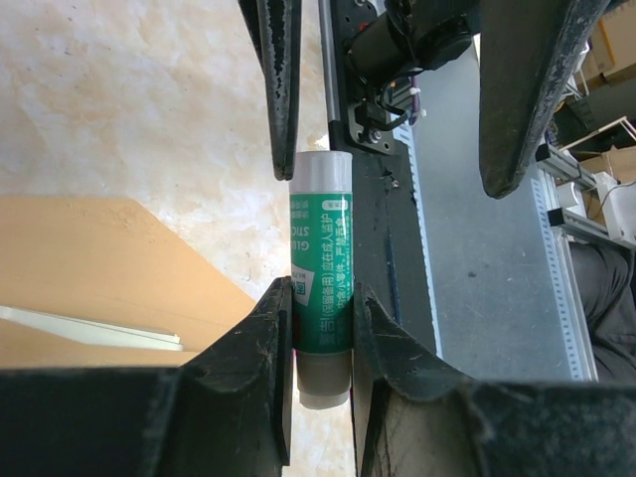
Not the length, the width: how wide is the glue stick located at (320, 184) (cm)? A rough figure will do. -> Around 2 cm.
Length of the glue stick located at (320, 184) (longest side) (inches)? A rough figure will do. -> Around 3 in.
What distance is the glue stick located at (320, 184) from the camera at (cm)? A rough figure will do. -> Around 12 cm.
